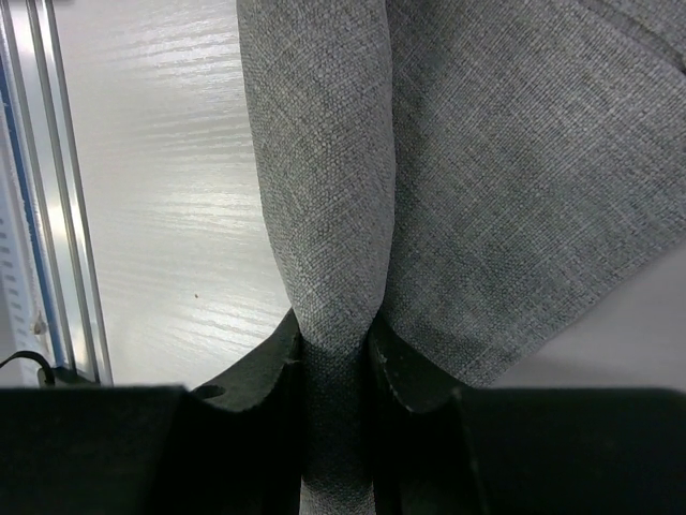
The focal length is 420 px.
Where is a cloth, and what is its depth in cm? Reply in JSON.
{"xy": [473, 160], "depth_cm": 11.8}
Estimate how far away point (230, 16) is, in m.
0.156
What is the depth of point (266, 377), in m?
0.087
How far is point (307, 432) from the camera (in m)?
0.108
